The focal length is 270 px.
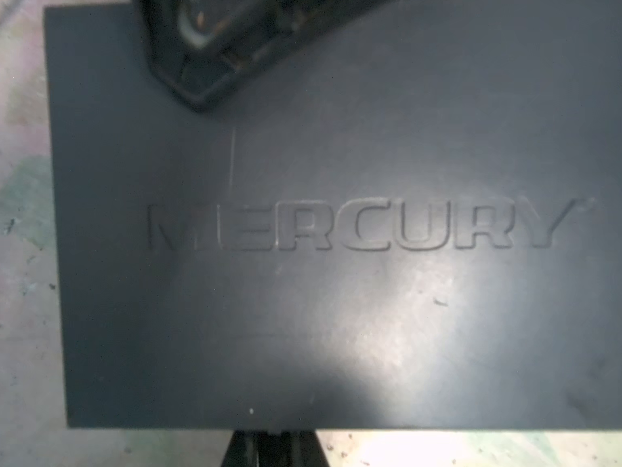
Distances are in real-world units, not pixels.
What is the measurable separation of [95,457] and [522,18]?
18.1 cm

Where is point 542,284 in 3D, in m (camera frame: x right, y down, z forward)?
(0.059, 0.013, 0.079)

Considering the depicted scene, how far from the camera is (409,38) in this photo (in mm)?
73

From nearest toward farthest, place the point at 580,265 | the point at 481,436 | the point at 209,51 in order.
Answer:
1. the point at 209,51
2. the point at 580,265
3. the point at 481,436

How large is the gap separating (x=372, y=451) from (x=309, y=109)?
10.8 cm

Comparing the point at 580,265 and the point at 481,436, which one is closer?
the point at 580,265

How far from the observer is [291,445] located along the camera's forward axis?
7.1cm

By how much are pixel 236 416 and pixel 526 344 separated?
0.078 meters

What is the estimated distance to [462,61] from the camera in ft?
0.251

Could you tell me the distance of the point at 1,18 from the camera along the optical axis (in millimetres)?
82

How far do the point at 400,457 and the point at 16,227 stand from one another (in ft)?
0.519

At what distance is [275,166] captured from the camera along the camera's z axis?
7.1cm

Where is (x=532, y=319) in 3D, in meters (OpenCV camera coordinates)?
(0.057, 0.021, 0.079)

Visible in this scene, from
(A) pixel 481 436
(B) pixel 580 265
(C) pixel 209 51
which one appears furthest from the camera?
(A) pixel 481 436

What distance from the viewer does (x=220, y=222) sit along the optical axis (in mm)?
69

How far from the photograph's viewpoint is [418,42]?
73 mm

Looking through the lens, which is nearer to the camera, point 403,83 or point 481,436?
point 403,83

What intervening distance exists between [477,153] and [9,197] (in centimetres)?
14.8

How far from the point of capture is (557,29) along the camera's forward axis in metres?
0.080

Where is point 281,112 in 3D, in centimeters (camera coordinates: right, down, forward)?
(-0.8, -2.8, 7.0)

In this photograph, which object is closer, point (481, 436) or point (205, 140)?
point (205, 140)

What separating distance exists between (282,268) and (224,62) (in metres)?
0.048

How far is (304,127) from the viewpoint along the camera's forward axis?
0.235 feet
